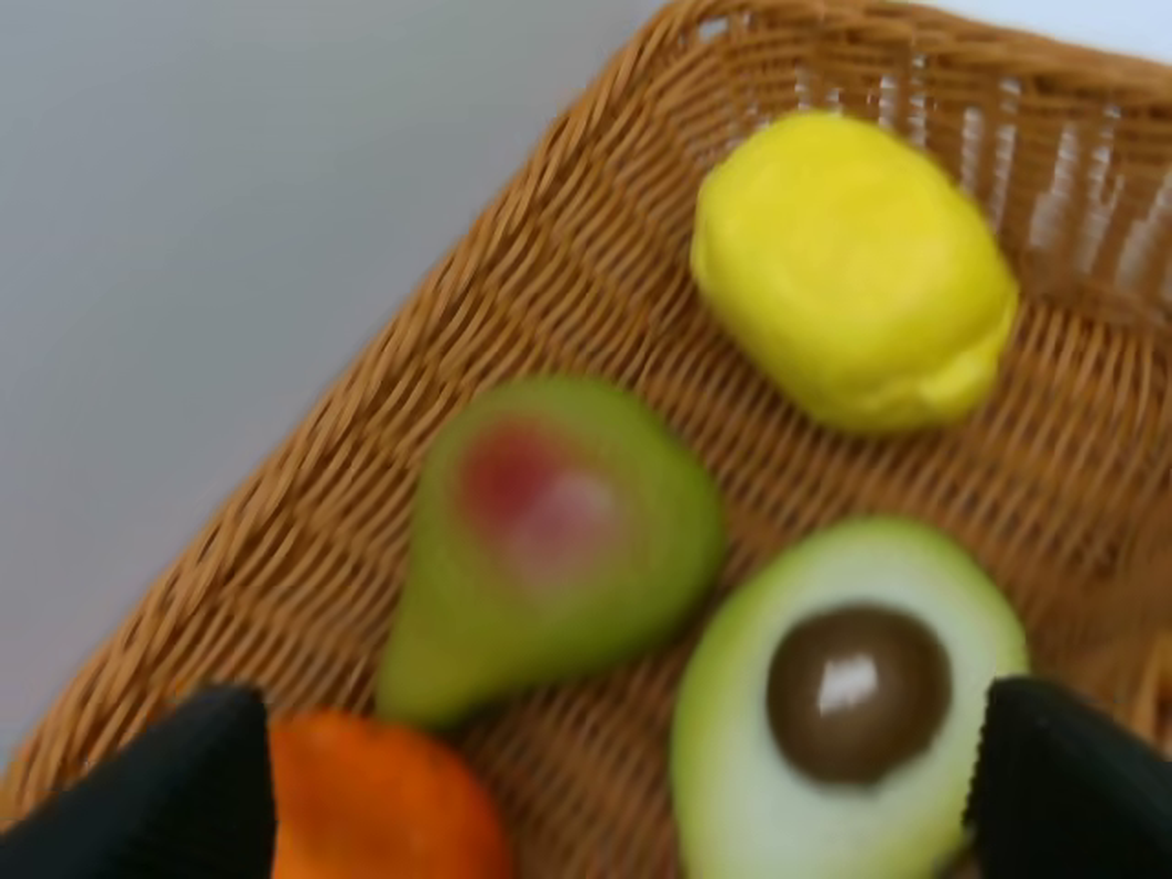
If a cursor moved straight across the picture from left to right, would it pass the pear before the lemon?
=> yes
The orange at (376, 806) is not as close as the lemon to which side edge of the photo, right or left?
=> right
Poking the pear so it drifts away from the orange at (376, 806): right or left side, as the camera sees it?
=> left
